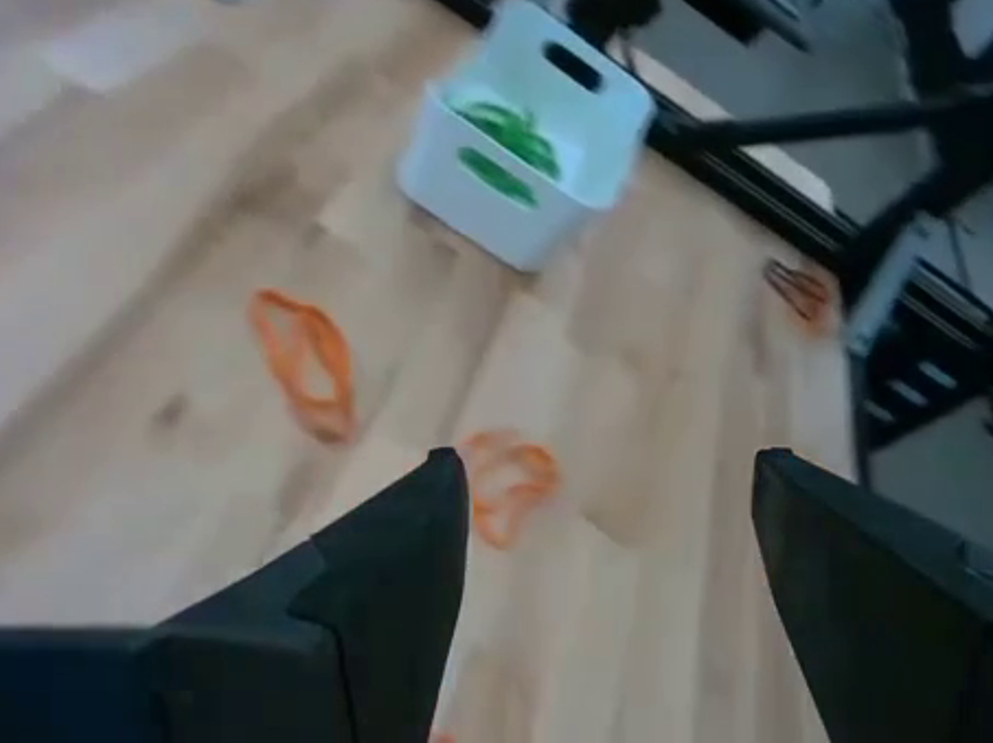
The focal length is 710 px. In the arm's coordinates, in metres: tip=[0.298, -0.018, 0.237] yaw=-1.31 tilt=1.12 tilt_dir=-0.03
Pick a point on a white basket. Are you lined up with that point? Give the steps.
White basket: pixel (522, 213)
Spot straight below the gripper: below the image
Gap right in the image ≈ 0.078 m
Gap up in the image ≈ 0.313 m
Image right, in the arm's axes = (cos(yaw), sin(yaw)) = (cos(-1.31), sin(-1.31)) = (0.258, -0.966)
Image up, in the arm's axes = (-sin(yaw), cos(yaw)) = (0.966, 0.258)
Move = gap right * image right + gap up * image up = 0.078 * (0.258, -0.966) + 0.313 * (0.966, 0.258) = (0.322, 0.005) m
New position = tip + move = (0.298, -0.018) + (0.322, 0.005) = (0.620, -0.013) m
Length of the move = sqrt(0.322^2 + 0.005^2) = 0.322 m
Lined up (within 0.02 m)? 0.322 >= 0.02, so no
